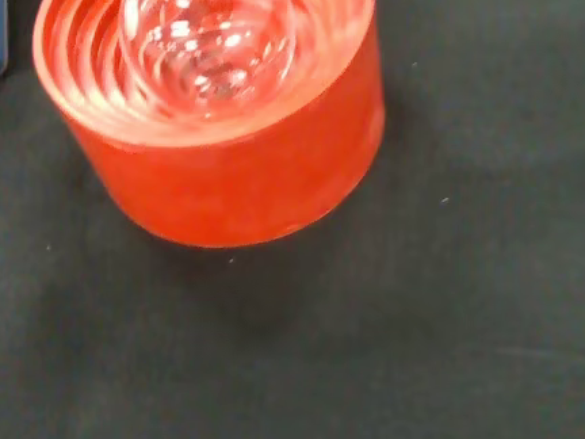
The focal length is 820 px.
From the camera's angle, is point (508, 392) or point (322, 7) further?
point (322, 7)

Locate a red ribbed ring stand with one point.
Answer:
[237,157]

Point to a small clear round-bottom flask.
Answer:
[207, 34]

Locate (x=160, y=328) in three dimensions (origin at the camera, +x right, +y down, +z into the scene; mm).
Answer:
(-37, 30, 229)

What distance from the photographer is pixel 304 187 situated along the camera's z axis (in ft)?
0.74

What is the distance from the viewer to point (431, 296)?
0.22 metres

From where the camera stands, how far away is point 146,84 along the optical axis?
0.23 m

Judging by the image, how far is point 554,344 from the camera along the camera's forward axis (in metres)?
0.21

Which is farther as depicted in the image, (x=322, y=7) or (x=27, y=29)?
(x=27, y=29)

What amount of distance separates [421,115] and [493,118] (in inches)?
0.83

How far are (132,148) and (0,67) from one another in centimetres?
9.8

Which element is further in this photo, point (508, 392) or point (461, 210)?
point (461, 210)

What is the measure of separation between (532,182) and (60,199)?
14.2cm

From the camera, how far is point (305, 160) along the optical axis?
217 millimetres

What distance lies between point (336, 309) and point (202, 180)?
0.167ft

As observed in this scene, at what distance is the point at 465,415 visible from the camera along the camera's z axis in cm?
20.4

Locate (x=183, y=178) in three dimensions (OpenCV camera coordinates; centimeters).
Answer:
(-2.8, -1.1, 21.1)

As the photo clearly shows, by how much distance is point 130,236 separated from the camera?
24.6 cm

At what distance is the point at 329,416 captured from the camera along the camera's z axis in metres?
0.21
